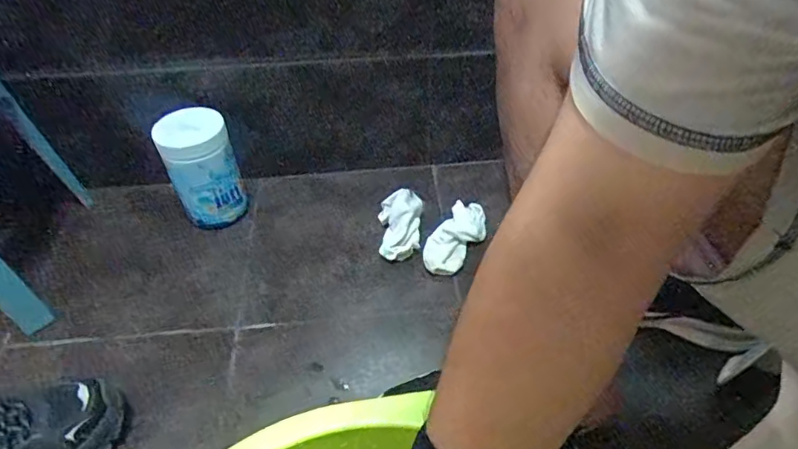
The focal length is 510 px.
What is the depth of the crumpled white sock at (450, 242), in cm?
75.9
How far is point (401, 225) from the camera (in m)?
0.723
